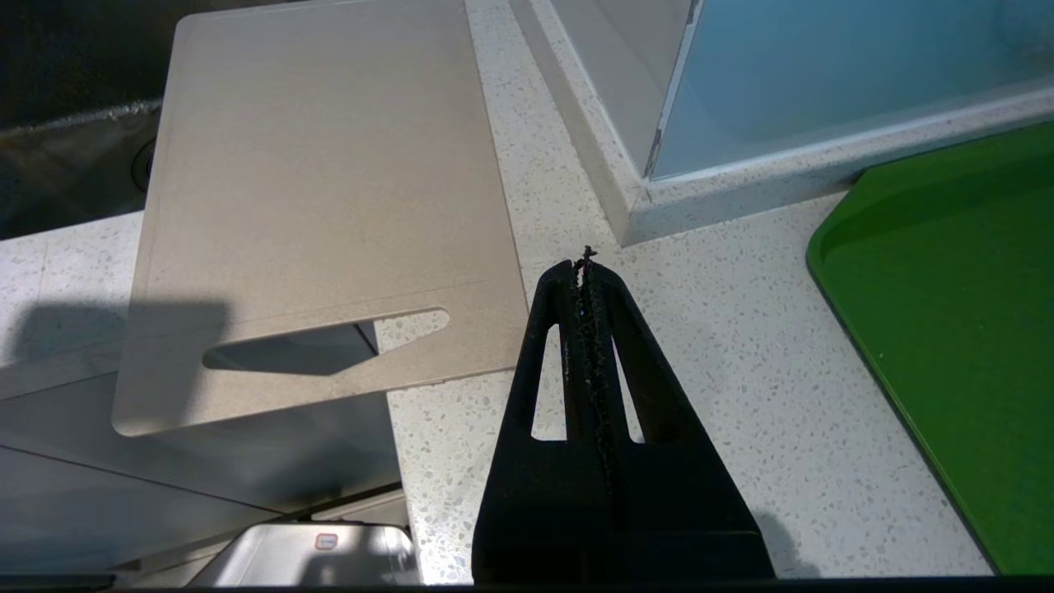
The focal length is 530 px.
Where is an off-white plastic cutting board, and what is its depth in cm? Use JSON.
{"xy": [329, 190], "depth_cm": 39.7}
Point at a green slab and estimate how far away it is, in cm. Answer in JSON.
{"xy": [956, 313], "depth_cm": 33.6}
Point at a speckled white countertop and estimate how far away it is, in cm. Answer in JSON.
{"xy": [724, 345], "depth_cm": 32.8}
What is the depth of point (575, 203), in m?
0.385
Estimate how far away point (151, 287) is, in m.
0.367
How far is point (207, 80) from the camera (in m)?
0.460
